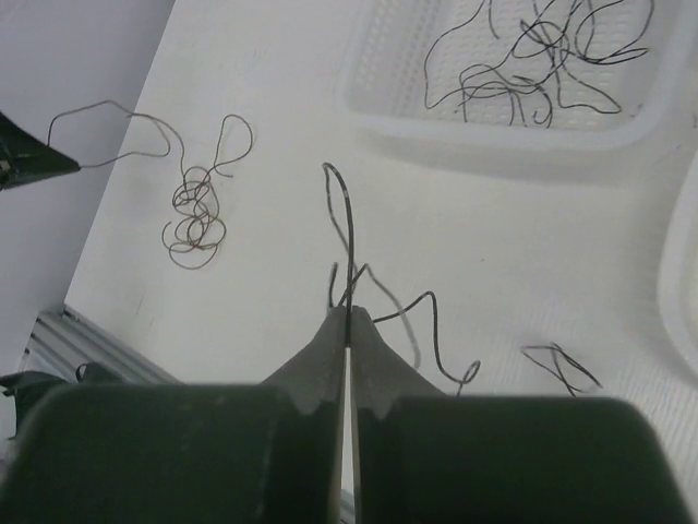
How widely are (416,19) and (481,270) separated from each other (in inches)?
10.82

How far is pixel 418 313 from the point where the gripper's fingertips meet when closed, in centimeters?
29.7

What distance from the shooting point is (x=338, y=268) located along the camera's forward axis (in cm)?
49.0

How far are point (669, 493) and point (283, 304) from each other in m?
0.499

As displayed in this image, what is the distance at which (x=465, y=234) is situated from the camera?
430 mm

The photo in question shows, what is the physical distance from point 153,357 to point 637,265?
59.7 cm

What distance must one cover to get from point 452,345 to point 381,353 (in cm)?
33.6

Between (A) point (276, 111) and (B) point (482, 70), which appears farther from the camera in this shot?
(A) point (276, 111)

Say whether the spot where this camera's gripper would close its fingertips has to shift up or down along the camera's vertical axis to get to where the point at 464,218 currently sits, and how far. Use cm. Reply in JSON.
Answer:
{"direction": "up", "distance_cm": 6.4}

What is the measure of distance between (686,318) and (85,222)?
928mm

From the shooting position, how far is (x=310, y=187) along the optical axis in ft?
1.754

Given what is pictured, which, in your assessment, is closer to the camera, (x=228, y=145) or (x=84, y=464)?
(x=84, y=464)

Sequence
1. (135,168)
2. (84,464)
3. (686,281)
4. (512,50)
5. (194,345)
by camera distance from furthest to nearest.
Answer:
1. (135,168)
2. (194,345)
3. (512,50)
4. (686,281)
5. (84,464)

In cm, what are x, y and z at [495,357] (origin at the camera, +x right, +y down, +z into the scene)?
(13.7, 8.7, 39.3)

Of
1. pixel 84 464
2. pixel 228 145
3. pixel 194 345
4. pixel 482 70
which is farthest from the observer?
pixel 228 145

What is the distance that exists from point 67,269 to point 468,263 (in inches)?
30.66

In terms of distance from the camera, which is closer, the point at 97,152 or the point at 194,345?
the point at 194,345

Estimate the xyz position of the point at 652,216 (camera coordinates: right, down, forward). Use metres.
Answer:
(0.259, -0.040, 0.356)

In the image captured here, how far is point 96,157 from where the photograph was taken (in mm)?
808

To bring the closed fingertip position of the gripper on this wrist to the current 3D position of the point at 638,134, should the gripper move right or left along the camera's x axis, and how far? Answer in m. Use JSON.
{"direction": "right", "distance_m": 0.189}

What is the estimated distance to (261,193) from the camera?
57.0 cm

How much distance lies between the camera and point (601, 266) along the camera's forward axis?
1.205 ft

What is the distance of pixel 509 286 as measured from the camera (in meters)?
0.400

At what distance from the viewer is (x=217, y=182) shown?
614 mm

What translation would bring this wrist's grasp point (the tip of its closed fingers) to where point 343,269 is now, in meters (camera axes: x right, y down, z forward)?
(-0.006, -0.012, 0.338)

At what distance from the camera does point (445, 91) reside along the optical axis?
17.86 inches

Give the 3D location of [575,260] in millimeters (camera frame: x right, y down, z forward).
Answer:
(204, -4, 378)
